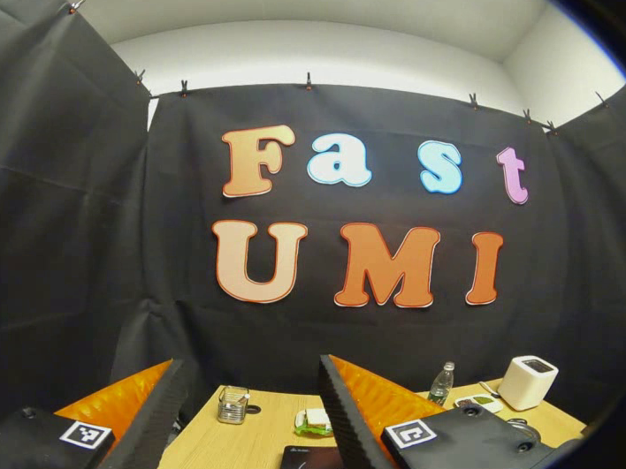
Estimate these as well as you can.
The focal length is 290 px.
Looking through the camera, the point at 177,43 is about 950 millimetres away.
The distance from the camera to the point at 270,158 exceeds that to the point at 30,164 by 485 millimetres.
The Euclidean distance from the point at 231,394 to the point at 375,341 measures 467 millimetres.
